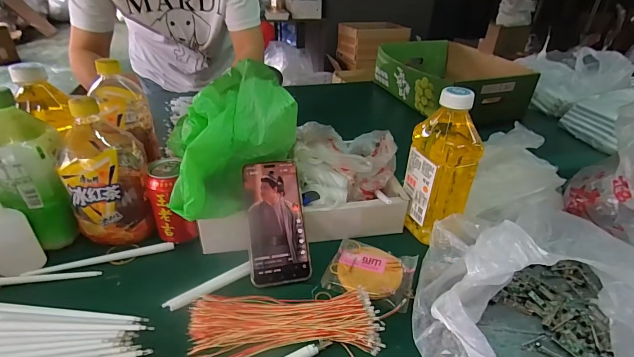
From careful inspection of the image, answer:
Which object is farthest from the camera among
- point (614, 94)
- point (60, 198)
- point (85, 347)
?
point (614, 94)

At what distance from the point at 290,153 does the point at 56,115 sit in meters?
0.35

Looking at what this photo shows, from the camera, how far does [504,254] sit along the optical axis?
371 millimetres

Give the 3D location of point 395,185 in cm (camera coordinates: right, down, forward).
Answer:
(12.4, 1.2, 55.6)

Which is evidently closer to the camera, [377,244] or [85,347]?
[85,347]

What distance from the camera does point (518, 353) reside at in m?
0.39

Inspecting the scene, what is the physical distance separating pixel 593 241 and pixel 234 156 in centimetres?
44.9

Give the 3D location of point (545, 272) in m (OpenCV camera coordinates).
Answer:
(0.316, 0.130, 0.488)

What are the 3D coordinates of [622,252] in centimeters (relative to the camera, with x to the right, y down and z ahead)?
(33.7, 8.2, 38.9)

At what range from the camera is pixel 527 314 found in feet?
1.41

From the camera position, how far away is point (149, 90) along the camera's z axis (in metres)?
1.21

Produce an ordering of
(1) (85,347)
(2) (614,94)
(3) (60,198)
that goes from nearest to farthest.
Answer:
(1) (85,347) < (3) (60,198) < (2) (614,94)

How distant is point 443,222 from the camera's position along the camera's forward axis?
19.38 inches

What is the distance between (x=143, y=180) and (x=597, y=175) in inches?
27.45

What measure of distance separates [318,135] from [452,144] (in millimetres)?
201

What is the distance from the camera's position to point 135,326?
0.40 metres

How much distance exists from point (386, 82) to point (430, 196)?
706 millimetres

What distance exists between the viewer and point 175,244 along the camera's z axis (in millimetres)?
516

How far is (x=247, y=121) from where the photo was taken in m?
0.41

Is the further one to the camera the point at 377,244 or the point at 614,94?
the point at 614,94

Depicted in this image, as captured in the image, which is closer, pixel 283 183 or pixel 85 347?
pixel 85 347

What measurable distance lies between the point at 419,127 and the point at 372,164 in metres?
0.09

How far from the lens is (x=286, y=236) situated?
0.47 metres
